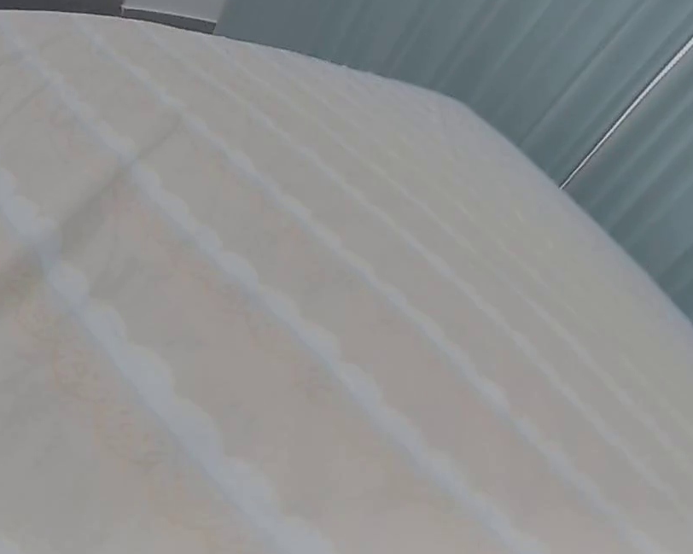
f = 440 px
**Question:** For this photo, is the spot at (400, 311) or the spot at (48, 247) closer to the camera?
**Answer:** spot at (48, 247)

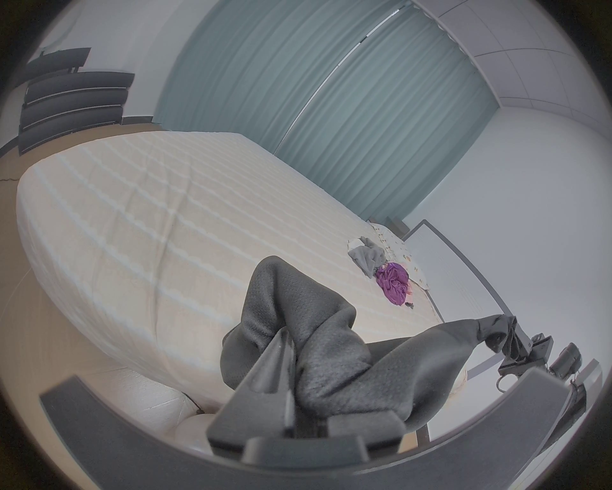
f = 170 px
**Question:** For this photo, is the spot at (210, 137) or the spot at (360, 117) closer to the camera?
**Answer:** spot at (210, 137)

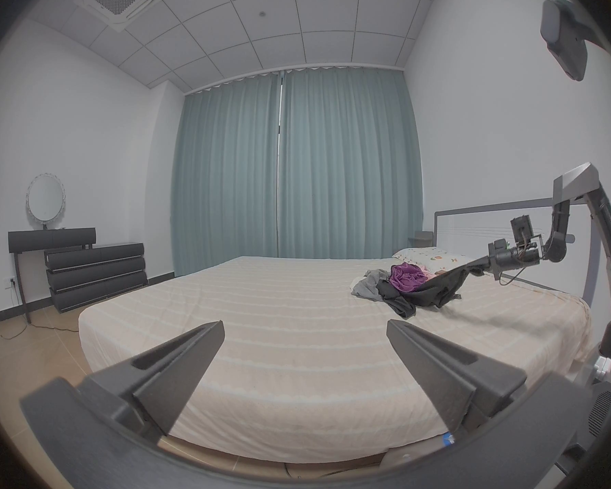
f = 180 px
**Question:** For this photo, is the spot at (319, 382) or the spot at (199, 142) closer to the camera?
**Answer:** spot at (319, 382)

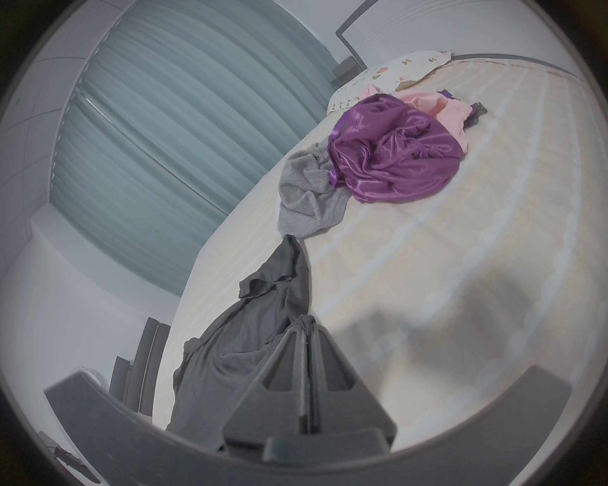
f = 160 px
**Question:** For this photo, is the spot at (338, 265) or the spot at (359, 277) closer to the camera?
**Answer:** spot at (359, 277)

